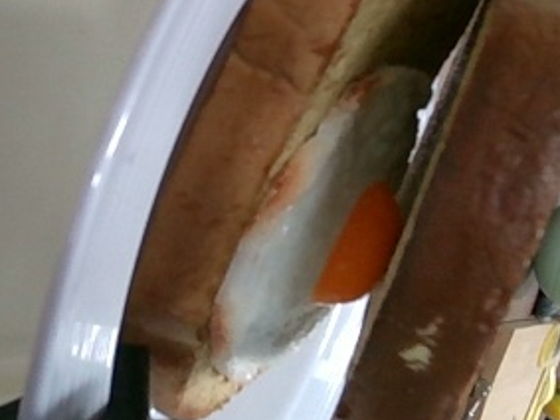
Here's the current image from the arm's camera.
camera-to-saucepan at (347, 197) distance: not in the image
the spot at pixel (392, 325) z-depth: 165 millimetres
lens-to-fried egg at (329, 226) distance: 182 millimetres
